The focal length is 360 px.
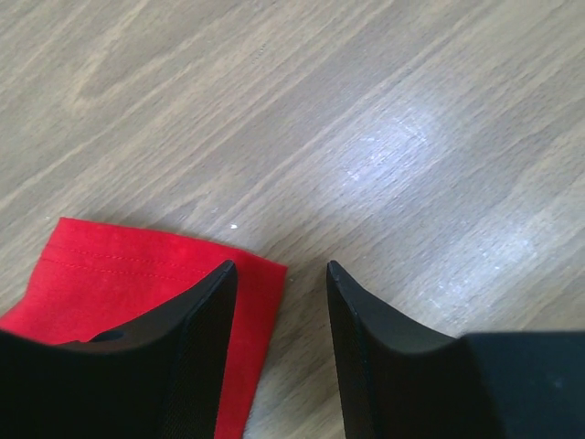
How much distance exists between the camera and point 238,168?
0.517ft

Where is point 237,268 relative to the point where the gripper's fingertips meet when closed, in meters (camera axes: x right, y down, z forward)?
(-0.018, 0.000, 0.004)

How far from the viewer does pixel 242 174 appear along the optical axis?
15.7 centimetres

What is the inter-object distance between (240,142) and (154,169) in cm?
4.1

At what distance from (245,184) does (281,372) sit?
0.274 ft

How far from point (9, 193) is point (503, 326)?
0.751ft

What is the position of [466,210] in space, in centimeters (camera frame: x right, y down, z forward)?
(7.2, -0.5, 14.9)

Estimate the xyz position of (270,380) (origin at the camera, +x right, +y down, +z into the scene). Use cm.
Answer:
(-1.1, 6.8, 15.6)

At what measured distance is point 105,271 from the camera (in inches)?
5.80

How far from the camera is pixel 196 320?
0.087m

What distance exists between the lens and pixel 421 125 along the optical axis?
15.1 centimetres

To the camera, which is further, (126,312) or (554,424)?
(126,312)

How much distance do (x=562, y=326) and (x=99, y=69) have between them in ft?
0.758

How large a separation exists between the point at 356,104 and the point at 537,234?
0.093m

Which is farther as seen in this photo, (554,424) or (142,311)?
(142,311)

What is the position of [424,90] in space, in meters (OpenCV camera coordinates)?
(0.055, -0.057, 0.151)

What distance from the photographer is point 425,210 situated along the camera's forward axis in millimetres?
151

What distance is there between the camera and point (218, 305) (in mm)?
109

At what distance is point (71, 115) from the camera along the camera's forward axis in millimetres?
164

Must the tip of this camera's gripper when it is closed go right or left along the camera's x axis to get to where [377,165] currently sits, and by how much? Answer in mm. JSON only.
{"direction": "right", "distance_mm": 42}

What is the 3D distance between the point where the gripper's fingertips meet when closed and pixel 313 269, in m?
0.015

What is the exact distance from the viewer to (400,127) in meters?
0.152

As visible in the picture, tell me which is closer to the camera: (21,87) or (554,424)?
(554,424)

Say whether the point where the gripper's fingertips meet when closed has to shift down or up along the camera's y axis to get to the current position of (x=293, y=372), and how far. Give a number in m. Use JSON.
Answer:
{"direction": "down", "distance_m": 0.046}
